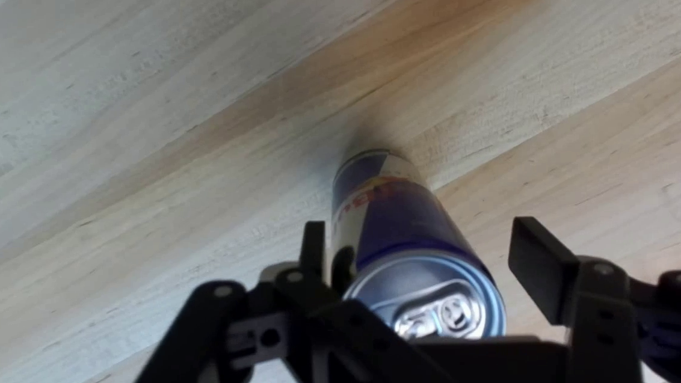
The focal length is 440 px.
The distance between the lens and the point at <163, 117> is 23.7 centimetres.
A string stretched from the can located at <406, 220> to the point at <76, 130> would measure 19.1 centimetres.
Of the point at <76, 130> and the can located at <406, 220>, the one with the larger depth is the point at <76, 130>.
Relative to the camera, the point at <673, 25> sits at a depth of 22.7 centimetres.
